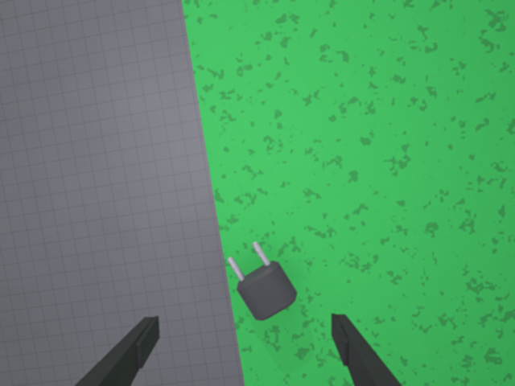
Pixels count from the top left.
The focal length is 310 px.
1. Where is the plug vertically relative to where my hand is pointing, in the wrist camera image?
6 millimetres up.
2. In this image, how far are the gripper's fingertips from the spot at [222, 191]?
87 millimetres.
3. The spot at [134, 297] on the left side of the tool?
Yes.
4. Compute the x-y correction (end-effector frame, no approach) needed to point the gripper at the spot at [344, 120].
62 millimetres right, 109 millimetres up.
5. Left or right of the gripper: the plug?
Right.
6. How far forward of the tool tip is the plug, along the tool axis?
34 millimetres.
